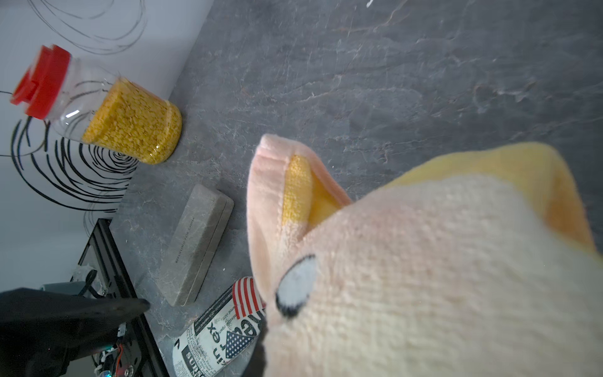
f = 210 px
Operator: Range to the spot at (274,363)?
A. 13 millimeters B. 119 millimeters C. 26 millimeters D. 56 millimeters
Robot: D. 56 millimeters
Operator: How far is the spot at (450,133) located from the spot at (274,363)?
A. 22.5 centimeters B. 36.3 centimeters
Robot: A. 22.5 centimeters
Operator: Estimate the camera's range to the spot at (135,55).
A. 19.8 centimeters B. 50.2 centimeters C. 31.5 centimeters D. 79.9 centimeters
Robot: B. 50.2 centimeters
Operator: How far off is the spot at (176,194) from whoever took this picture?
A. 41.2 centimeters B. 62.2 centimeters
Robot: A. 41.2 centimeters
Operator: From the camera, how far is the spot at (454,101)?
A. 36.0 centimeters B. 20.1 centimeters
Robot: B. 20.1 centimeters
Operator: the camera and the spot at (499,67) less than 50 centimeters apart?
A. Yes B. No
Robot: A. Yes
